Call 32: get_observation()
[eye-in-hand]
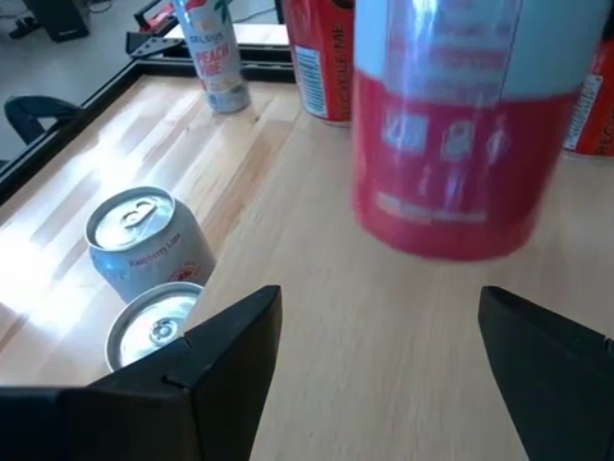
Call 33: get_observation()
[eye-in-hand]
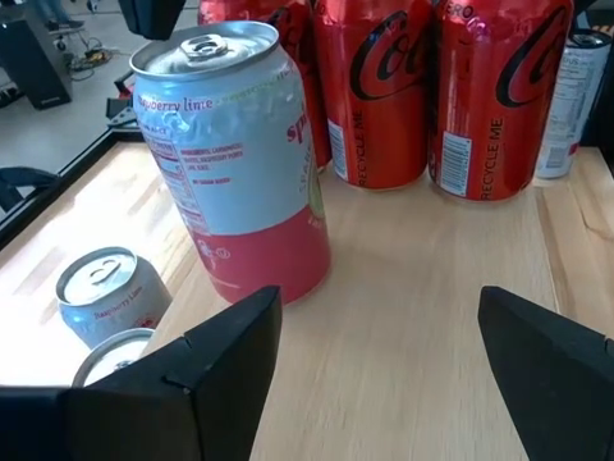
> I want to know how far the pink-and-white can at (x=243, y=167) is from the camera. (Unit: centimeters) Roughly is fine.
15 centimeters
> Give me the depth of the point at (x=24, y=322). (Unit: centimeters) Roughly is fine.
44 centimeters
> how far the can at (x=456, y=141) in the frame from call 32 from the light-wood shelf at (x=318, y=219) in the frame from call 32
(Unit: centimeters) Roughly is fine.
11 centimeters
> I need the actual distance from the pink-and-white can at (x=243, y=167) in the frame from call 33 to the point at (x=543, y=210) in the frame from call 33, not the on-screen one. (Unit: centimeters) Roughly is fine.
41 centimeters
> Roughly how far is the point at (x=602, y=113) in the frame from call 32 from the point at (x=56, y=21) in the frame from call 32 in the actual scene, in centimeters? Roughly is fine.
384 centimeters
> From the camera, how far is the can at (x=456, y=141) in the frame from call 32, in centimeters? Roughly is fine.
10 centimeters
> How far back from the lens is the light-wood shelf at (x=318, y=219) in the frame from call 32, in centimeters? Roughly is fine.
20 centimeters
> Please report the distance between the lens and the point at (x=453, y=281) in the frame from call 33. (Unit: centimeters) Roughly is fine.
21 centimeters
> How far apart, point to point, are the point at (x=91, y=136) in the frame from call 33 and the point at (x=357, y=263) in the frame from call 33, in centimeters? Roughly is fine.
307 centimeters
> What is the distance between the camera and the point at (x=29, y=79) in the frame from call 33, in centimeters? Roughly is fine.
323 centimeters
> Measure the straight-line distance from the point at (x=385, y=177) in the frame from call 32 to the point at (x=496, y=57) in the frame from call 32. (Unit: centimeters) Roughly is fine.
4 centimeters
